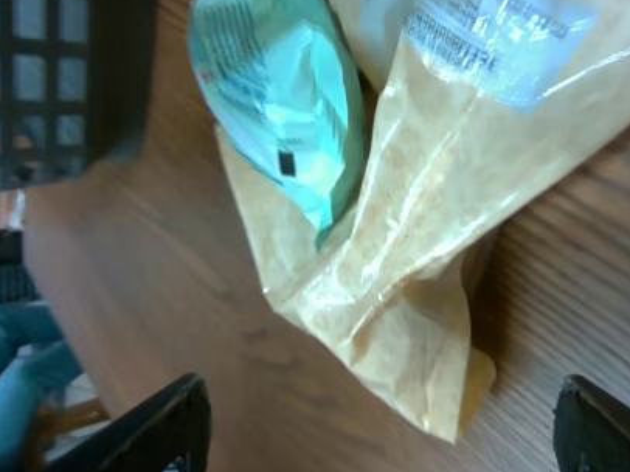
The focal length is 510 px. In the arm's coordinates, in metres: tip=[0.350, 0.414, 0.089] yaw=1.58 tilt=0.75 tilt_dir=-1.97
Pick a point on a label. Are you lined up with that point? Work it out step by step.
Label: at (494, 27)
Where the gripper would land, going straight down: (570, 290)
Offset right in the picture: about -0.007 m
Offset up in the picture: about 0.077 m
Picture right, in the arm's axes = (cos(yaw), sin(yaw)) = (cos(1.58), sin(1.58)) = (-0.009, 1.000)
Picture up, in the arm's axes = (-sin(yaw), cos(yaw)) = (-1.000, -0.009)
Move = offset right * picture right + offset up * picture up = -0.007 * (-0.009, 1.000) + 0.077 * (-1.000, -0.009) = (-0.077, -0.008) m
Goal = tip + move = (0.350, 0.414) + (-0.077, -0.008) = (0.273, 0.406) m
Length of the move = sqrt((-0.077)^2 + (-0.008)^2) = 0.077 m
Lined up (within 0.02 m)? 0.077 >= 0.02, so no
